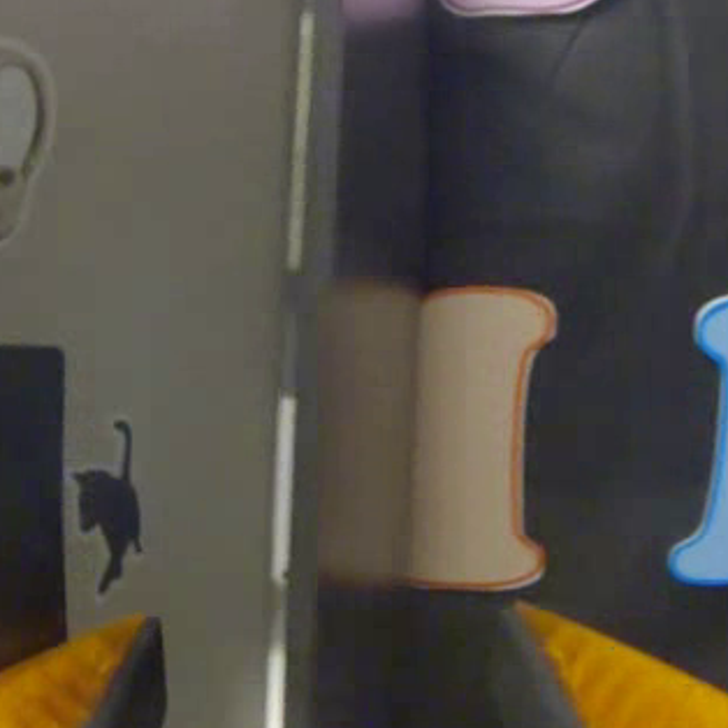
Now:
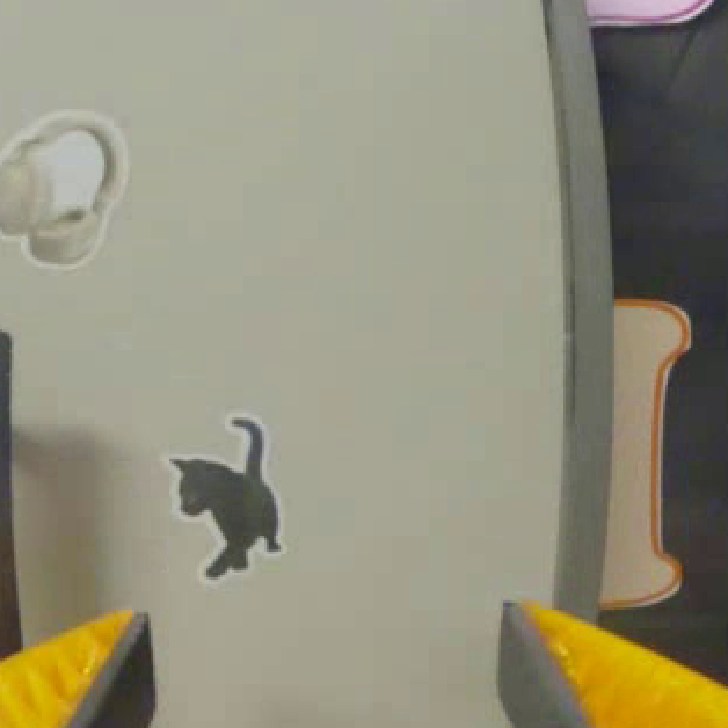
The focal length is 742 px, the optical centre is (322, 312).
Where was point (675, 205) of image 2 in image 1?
[543, 193]
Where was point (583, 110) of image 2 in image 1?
[324, 116]
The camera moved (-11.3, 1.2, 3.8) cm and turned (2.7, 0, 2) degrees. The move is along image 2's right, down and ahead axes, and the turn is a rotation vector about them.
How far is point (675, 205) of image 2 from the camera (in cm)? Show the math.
Same point in image 1: (543, 193)
Lens distortion: too large to triangulate
Depth by eye ≈ 59.0 cm
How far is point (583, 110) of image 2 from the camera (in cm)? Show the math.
Same point in image 1: (324, 116)
Lens distortion: too large to triangulate
Depth by eye ≈ 29.2 cm
